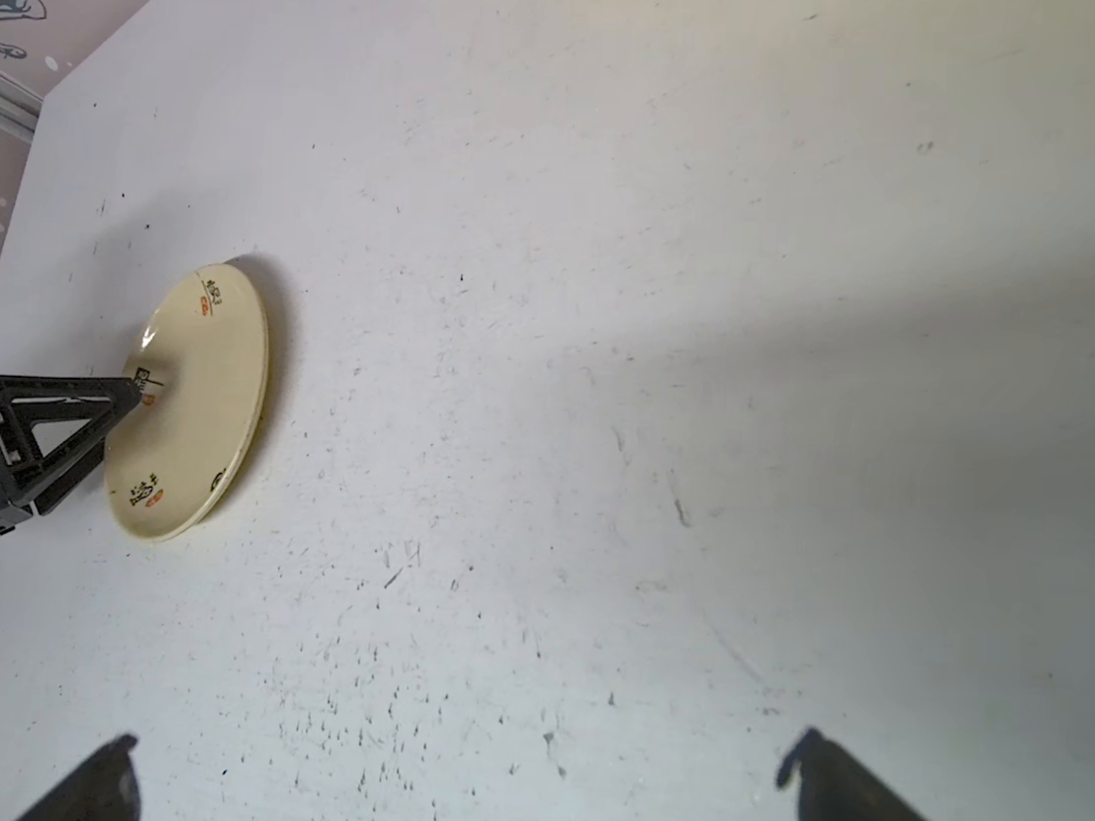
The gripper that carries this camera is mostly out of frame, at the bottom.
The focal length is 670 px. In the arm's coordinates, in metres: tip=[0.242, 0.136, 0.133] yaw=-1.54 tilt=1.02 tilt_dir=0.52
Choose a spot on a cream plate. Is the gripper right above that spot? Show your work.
Cream plate: at (199, 357)
Where the gripper would land: (738, 738)
Error right in the image ≈ -0.290 m
Error up in the image ≈ 0.186 m
Image right, in the arm's axes = (cos(yaw), sin(yaw)) = (cos(-1.54), sin(-1.54)) = (0.031, -1.000)
Image up, in the arm's axes = (-sin(yaw), cos(yaw)) = (1.000, 0.031)
Move = error right · image right + error up · image up = -0.290 · (0.031, -1.000) + 0.186 · (1.000, 0.031) = (0.177, 0.296) m
New position = tip + move = (0.242, 0.136) + (0.177, 0.296) = (0.419, 0.432) m
Length of the move = √(0.177² + 0.296²) = 0.345 m
Lined up (within 0.02 m)? 0.345 ≥ 0.02, so no
